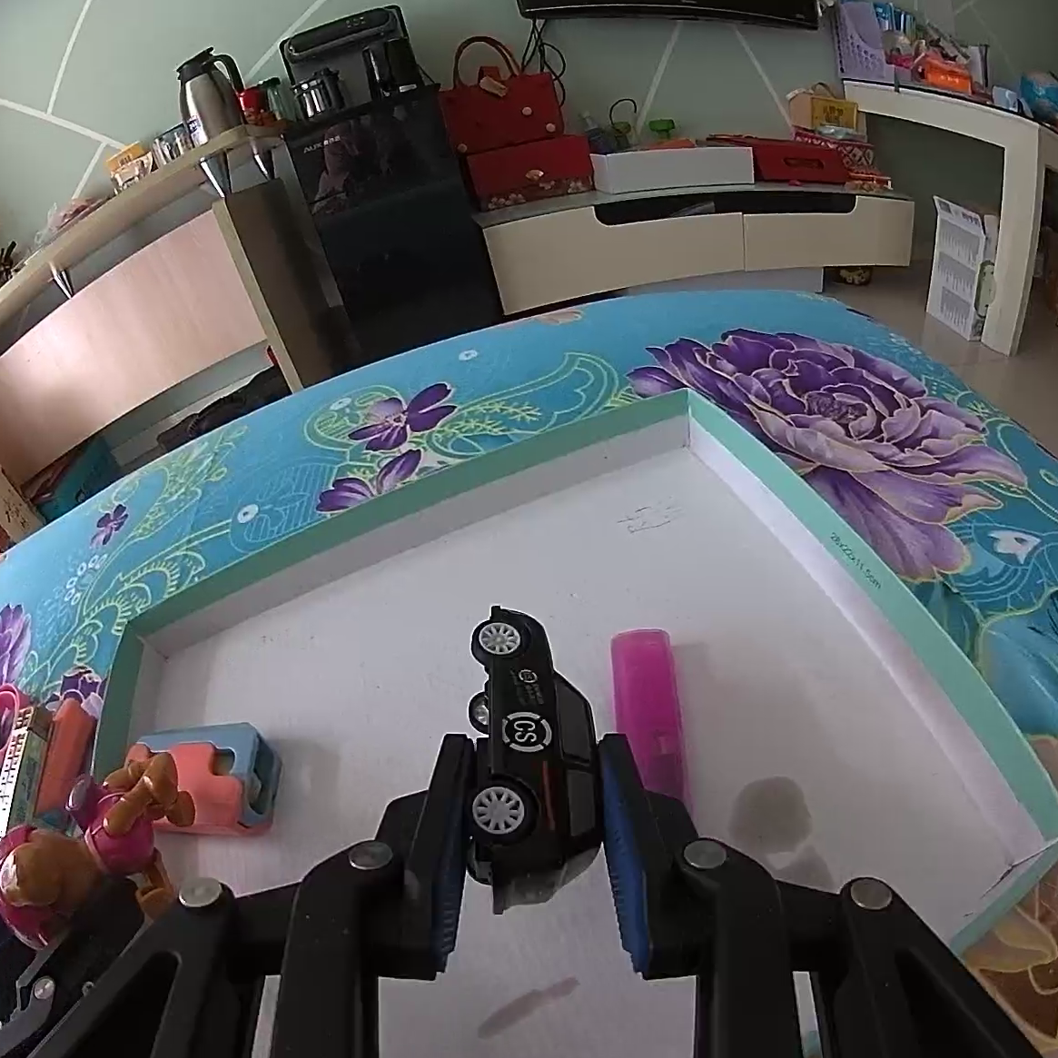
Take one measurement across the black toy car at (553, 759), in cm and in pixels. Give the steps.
Actual size ≈ 2.5 cm
Edge pixels: (476, 759), (597, 759)
Size in the image = 597 - 476 = 121 px
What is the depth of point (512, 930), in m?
0.136
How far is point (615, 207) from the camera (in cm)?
103.4
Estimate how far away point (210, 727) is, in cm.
18.2
